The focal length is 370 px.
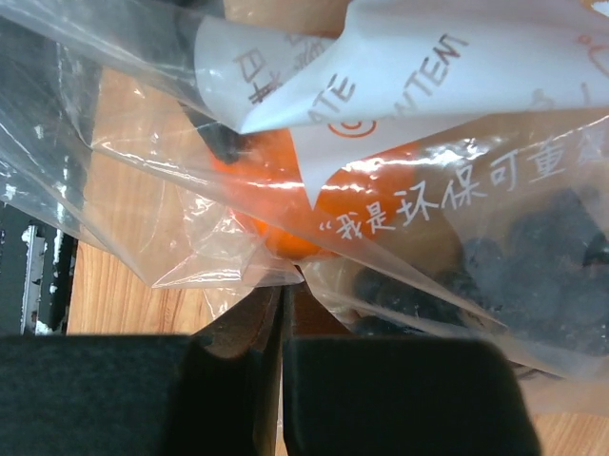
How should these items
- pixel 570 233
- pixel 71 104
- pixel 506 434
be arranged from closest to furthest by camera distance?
pixel 506 434 → pixel 570 233 → pixel 71 104

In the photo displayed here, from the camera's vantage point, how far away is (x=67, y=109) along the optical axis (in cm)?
20.1

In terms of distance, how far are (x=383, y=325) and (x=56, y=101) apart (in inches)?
8.34

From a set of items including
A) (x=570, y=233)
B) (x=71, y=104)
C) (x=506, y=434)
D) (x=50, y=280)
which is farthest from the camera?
(x=50, y=280)

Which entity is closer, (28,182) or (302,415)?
(302,415)

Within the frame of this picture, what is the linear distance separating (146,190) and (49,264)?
0.083 metres

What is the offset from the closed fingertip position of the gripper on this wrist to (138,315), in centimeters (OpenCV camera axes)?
(-8.9, 3.3, 6.5)

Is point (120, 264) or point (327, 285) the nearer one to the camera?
point (327, 285)

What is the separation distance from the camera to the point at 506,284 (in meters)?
0.167

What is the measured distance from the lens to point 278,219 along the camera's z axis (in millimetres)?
130

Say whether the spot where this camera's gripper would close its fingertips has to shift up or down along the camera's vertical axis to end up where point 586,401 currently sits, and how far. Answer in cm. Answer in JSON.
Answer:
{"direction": "down", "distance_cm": 6.5}

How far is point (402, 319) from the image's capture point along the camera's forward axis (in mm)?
175

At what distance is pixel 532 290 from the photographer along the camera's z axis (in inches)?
6.56

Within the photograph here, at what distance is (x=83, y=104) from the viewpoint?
0.648ft

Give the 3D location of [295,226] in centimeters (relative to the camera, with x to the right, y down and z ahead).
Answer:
(-0.2, 0.0, 12.9)

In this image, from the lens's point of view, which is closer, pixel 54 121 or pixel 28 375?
pixel 28 375

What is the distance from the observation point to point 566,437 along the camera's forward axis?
181 millimetres

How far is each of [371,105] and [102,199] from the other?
175 mm

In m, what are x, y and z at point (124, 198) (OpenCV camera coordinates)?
(-0.098, -0.015, 0.204)

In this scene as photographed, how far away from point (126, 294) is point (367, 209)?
0.520ft

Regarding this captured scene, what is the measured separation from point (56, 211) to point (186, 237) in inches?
3.46

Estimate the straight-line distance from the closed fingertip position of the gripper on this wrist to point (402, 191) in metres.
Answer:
0.056

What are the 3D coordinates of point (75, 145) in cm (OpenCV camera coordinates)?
(-12.7, -4.5, 20.6)

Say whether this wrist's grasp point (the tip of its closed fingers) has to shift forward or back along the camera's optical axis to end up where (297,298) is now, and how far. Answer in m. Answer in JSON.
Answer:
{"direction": "back", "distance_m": 0.045}

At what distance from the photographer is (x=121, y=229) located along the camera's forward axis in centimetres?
20.5

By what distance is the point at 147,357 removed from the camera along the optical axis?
32 mm

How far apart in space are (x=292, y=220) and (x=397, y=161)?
40 mm
